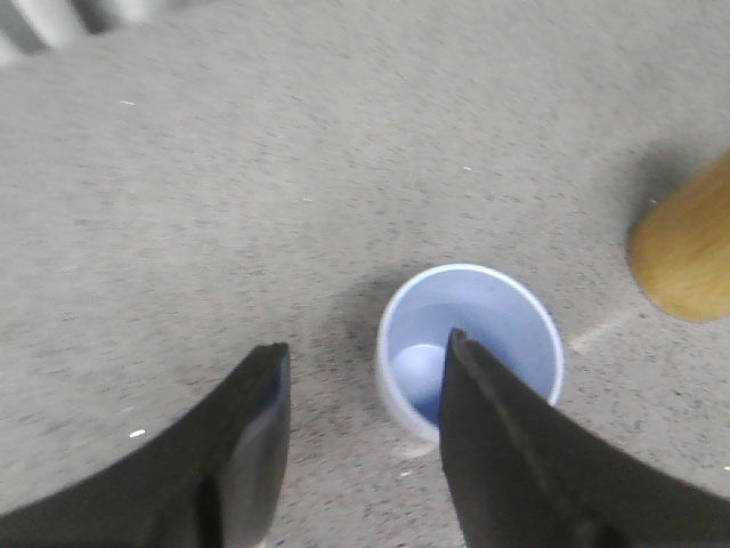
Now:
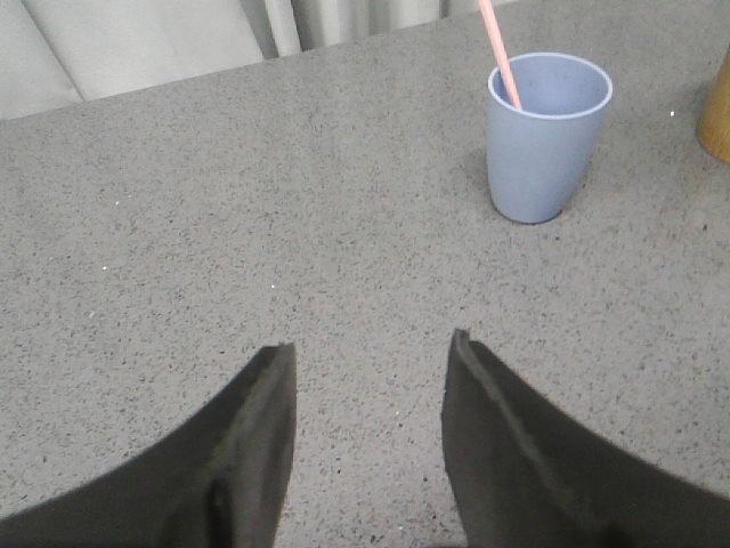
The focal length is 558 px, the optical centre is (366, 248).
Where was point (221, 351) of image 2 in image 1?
out of view
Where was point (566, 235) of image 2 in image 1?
hidden
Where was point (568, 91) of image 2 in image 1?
[492, 309]
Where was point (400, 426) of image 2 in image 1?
out of view
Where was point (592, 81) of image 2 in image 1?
[529, 325]
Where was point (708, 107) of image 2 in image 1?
[659, 240]
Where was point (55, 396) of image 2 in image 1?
out of view
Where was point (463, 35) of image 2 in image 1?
[342, 24]
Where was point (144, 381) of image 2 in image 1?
out of view
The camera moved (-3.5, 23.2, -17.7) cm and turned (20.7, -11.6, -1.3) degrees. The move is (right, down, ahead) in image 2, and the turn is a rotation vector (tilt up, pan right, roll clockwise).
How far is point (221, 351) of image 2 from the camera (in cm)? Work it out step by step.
Same point in image 1: out of view, so can't triangulate
Depth ~ 37.4 cm
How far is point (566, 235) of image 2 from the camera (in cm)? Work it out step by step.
Same point in image 1: hidden, so can't triangulate
Depth ~ 41.9 cm
